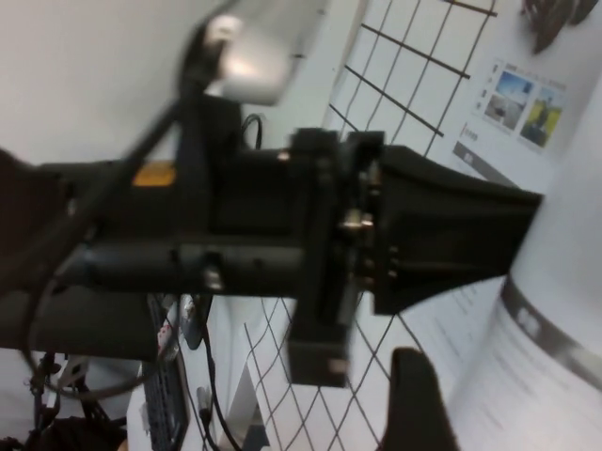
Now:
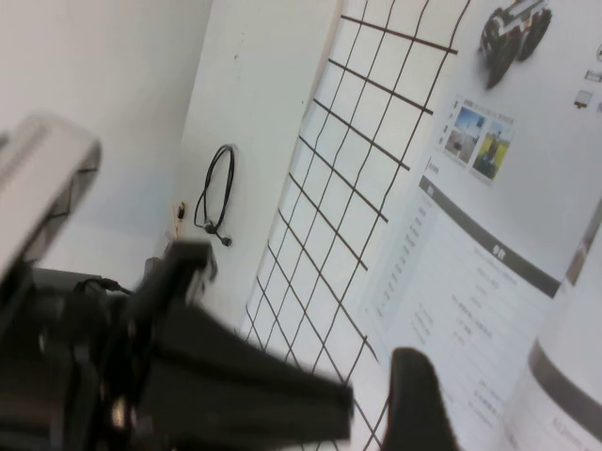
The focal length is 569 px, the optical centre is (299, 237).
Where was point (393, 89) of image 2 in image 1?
[430, 54]
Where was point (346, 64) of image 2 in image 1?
[380, 29]
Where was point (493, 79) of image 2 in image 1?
[541, 43]
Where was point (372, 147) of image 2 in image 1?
[407, 115]
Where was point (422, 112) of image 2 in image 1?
[461, 77]
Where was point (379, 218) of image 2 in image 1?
hidden
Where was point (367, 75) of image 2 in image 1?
[402, 40]
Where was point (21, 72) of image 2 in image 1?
[46, 39]
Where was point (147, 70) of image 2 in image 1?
[171, 38]
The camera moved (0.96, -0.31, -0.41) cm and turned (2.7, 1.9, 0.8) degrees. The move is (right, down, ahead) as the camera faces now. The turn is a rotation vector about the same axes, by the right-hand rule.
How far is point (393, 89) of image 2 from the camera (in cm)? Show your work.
Same point in image 1: (430, 54)
Lens distortion: small
With the camera's turn undone = (430, 54) rotated by (-2.7, -1.9, -0.8) degrees = (406, 83)
Parallax in x = 406 - 393 = 13 px
Pixels from centre = 406 - 299 = 107 px
Depth = (focal length * move right - pixels from centre * move ahead) / parallax = (569 * 0.96 - 107 * (-0.41)) / 13 = (546.24 - (-43.87)) / 13 = 590.11 / 13 = 45.4 cm
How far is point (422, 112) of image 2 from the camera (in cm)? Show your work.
Same point in image 1: (461, 77)
Lens distortion: small
With the camera's turn undone = (461, 77) rotated by (-2.7, -1.9, -0.8) degrees = (437, 105)
Parallax in x = 437 - 422 = 15 px
Pixels from centre = 437 - 299 = 138 px
Depth = (focal length * move right - pixels from centre * move ahead) / parallax = (569 * 0.96 - 138 * (-0.41)) / 15 = (546.24 - (-56.58)) / 15 = 602.82 / 15 = 40.2 cm
